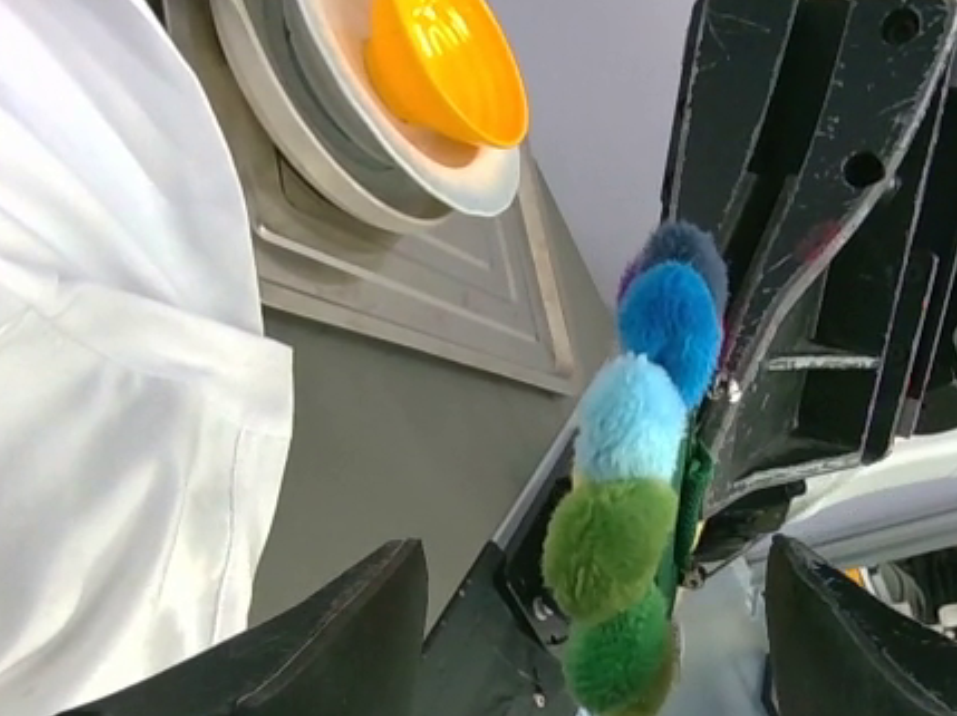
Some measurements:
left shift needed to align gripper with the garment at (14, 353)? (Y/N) Y
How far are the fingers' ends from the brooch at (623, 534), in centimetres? 3.6 cm away.
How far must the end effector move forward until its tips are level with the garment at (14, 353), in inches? Something like 4.3 in.
